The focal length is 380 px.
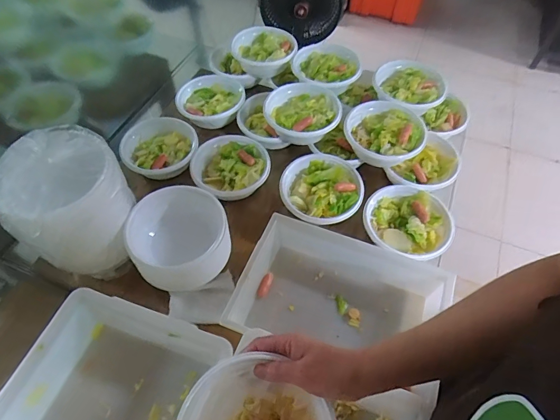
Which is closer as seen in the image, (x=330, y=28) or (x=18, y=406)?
(x=18, y=406)

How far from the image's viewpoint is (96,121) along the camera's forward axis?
933mm

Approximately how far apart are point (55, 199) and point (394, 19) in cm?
205.5

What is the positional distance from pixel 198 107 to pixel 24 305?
0.554m

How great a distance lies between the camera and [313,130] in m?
0.799

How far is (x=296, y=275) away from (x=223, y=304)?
0.477 ft

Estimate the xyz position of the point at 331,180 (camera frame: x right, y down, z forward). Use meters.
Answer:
(0.109, -0.063, 0.807)

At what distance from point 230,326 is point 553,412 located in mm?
456

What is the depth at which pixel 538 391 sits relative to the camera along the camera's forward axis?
0.224 m

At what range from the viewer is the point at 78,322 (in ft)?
1.965

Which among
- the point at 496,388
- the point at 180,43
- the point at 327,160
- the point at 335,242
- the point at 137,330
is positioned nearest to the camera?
the point at 496,388

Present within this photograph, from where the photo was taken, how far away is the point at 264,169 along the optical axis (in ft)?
2.649

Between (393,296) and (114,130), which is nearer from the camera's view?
(393,296)

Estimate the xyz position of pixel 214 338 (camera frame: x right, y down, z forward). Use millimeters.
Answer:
(-99, 195, 576)

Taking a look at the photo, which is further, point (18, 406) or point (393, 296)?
point (393, 296)

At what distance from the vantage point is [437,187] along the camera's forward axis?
2.611ft

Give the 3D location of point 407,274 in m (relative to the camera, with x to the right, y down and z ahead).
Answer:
(0.228, 0.116, 0.682)

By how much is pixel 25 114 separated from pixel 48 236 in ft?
1.652

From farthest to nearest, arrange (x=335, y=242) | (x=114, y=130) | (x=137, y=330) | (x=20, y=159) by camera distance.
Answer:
(x=114, y=130), (x=335, y=242), (x=137, y=330), (x=20, y=159)

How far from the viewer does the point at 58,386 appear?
0.574 metres

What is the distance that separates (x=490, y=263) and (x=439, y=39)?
116.8cm

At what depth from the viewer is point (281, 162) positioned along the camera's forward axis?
934 millimetres

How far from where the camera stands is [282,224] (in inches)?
27.78
